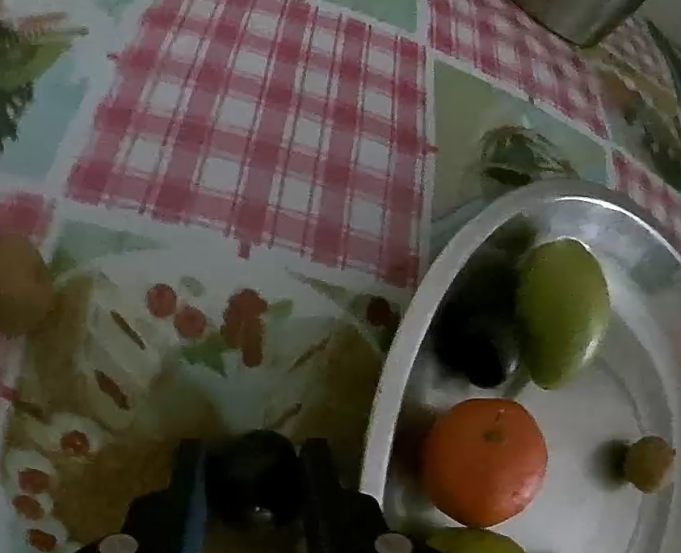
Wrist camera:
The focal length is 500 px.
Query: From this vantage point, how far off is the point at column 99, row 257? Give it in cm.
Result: 13.5 cm.
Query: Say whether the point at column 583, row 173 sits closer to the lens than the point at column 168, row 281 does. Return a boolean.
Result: False
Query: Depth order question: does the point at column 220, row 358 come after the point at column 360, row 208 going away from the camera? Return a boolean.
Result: False
